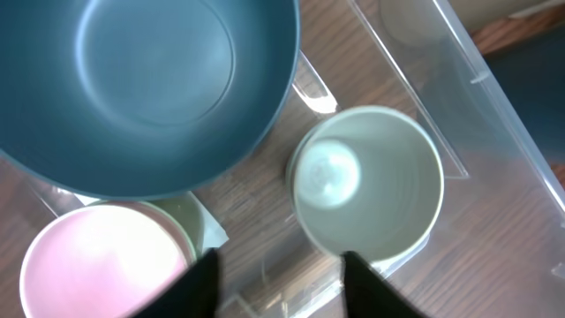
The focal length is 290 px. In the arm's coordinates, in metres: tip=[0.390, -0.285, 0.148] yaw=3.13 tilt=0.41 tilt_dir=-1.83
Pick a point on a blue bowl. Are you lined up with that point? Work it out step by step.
Blue bowl: at (146, 80)
Going straight down, the gripper lands at: (263, 189)
Offset right in the picture ≈ -0.084 m
Offset up in the picture ≈ 0.081 m
Picture right, in the arm's axes = (cos(yaw), sin(yaw)) = (cos(3.13), sin(3.13)) = (-1.000, 0.012)
Picture up, in the arm's axes = (-sin(yaw), cos(yaw)) = (-0.012, -1.000)
Move = offset right × picture right + offset up × picture up = -0.084 × (-1.000, 0.012) + 0.081 × (-0.012, -1.000) = (0.083, -0.082) m
Target = tip + move = (0.390, -0.285) + (0.083, -0.082) = (0.473, -0.367) m
Distance to move = √(0.083² + (-0.082)²) = 0.117 m
Lined up (within 0.02 m)? 0.117 ≥ 0.02, so no
